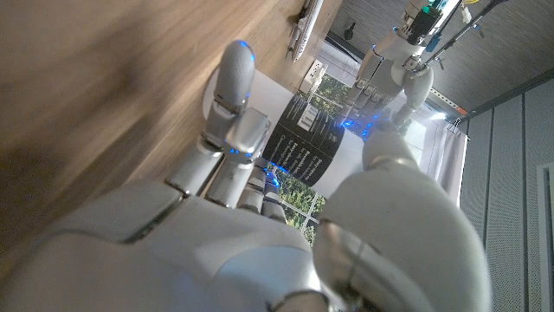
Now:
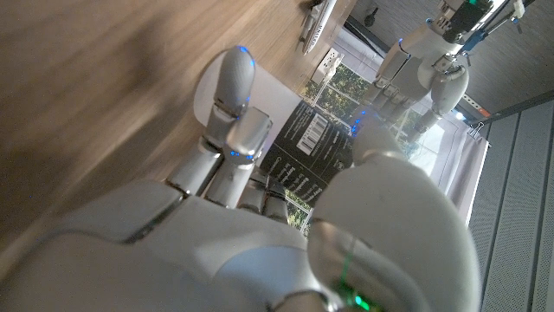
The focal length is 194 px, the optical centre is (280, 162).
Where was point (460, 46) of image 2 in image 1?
[423, 48]
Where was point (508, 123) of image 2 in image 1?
[484, 119]
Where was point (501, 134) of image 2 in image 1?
[479, 130]
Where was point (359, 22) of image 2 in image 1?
[339, 36]
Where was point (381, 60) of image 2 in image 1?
[359, 65]
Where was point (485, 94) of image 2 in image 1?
[460, 93]
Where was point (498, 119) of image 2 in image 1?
[474, 116]
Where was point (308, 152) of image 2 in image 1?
[307, 129]
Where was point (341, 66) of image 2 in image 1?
[326, 75]
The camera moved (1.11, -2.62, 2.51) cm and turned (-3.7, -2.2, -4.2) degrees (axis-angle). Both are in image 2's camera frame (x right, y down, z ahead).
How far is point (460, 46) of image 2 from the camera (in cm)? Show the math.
In image 1: (423, 48)
Lens distortion: small, but non-square pixels can throw off triangulation
Depth ≈ 27.0 cm
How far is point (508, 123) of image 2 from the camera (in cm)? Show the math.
In image 1: (484, 119)
Lens distortion: small
Corrected for the turn = (484, 119) rotated by (3.7, 2.2, 4.2) degrees = (507, 120)
Disparity in y = 120 - 123 = -3 px, too small to triangulate
Depth ≈ 163.0 cm
